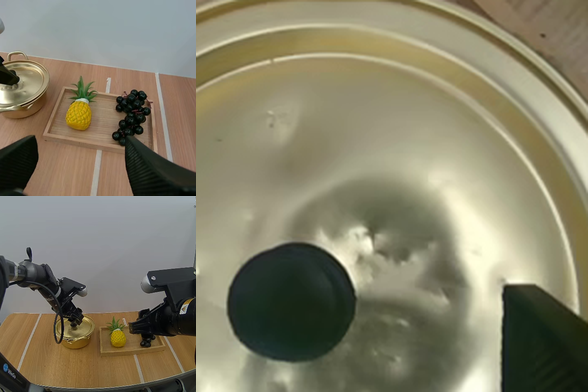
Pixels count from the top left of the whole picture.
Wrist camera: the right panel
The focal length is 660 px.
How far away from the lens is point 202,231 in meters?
0.169

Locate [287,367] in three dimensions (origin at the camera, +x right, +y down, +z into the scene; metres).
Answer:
(-0.025, 0.040, 0.158)

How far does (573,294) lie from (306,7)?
102 mm

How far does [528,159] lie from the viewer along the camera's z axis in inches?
6.63

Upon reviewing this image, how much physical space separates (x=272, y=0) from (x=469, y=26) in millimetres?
54

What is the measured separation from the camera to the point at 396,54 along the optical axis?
0.174 m

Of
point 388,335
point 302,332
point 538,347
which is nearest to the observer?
point 538,347

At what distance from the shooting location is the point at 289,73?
177 millimetres

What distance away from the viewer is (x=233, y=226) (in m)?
0.168

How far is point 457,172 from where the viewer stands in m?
0.168

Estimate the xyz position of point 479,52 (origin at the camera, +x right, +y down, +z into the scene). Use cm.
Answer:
(2.3, -3.8, 17.0)

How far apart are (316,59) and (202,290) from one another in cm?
6.7

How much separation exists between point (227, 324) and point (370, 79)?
0.072 metres

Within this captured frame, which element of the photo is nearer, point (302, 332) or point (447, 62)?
point (302, 332)

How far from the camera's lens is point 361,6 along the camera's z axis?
6.81 inches

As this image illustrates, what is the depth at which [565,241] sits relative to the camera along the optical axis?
16.4cm

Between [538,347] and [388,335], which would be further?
[388,335]
